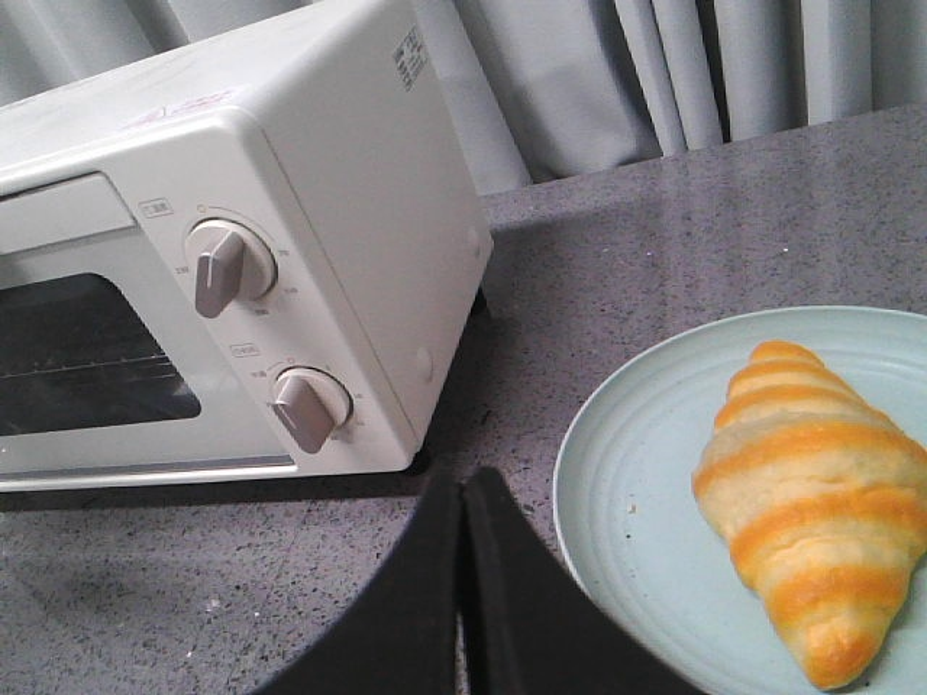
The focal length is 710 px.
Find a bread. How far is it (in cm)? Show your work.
Location: (813, 501)
Edge pixels: (746, 585), (889, 418)
Apparent span = sqrt((889 - 746)^2 + (585 - 418)^2) = 220 px
Physical span ≈ 7.8 cm
Depth = focal length * physical span / apparent span = 710 * 7.8 / 220 = 25.2 cm
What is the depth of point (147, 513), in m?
0.426
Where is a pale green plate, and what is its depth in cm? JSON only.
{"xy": [651, 507], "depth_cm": 30.6}
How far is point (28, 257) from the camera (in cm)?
31.0
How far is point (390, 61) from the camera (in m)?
0.357
